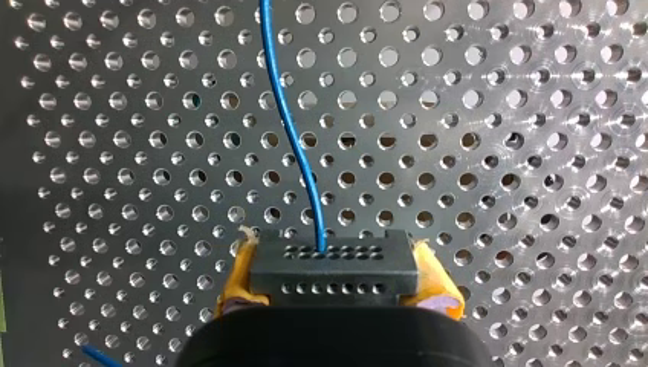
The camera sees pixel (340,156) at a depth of 9 in.
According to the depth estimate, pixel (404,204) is 9 in from the camera.
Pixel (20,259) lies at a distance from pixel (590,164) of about 12 in.
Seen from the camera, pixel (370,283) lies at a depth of 4 in.
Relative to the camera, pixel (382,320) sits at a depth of 3 in.
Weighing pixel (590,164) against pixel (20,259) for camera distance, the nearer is pixel (590,164).
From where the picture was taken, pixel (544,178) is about 9 in away.
